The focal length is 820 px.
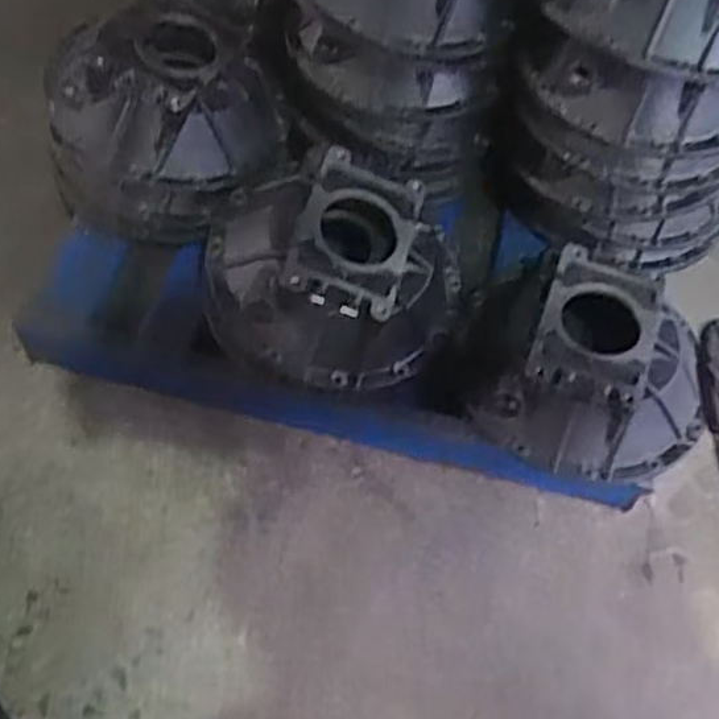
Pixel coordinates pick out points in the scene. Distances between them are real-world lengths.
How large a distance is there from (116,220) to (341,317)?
0.406 m

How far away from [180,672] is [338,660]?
21.4cm

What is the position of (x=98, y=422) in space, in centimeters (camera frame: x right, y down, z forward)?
(-41.1, 9.9, 130.1)

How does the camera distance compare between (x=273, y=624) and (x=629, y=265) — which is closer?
(x=273, y=624)

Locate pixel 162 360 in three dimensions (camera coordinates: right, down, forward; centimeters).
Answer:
(-29.5, 0.1, 123.5)

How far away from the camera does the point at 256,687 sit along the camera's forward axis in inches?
44.18

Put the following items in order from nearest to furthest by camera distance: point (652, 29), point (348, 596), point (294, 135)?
point (652, 29) → point (348, 596) → point (294, 135)

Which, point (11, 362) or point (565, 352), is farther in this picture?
point (11, 362)

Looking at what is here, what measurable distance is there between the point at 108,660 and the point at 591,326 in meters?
0.824

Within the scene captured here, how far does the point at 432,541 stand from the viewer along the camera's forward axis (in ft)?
4.171

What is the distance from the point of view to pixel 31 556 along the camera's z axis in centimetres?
118.3

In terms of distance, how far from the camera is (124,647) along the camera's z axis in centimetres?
113.1

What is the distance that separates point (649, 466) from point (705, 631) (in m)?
0.253

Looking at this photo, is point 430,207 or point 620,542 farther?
point 430,207

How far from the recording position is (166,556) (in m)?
1.206

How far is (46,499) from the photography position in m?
1.229

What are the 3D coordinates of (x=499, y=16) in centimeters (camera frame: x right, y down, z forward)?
(20.7, -50.7, 119.4)

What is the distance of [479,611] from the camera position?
1.214 m

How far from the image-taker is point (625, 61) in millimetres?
1116

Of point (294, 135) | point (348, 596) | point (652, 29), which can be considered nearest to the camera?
point (652, 29)

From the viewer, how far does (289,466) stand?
51.15 inches

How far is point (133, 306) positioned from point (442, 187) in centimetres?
57.0

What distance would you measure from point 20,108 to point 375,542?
41.33 inches
